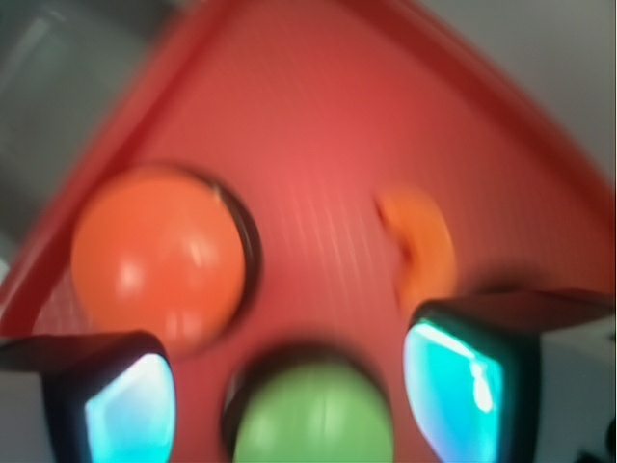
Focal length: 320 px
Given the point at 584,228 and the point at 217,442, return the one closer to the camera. The point at 217,442 sits closer.
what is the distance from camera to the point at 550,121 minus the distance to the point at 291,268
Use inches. Roughly 1.0 inches.
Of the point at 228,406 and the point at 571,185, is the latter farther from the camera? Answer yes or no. Yes.
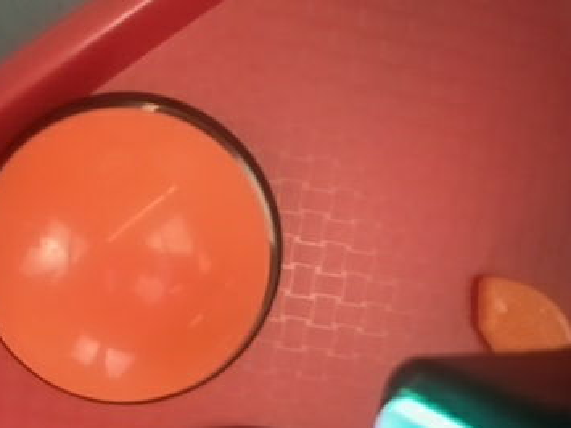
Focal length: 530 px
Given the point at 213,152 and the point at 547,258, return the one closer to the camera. The point at 213,152 sits closer.
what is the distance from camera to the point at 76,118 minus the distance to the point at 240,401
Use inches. Roughly -1.7 inches.
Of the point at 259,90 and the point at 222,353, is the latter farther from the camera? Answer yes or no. No.
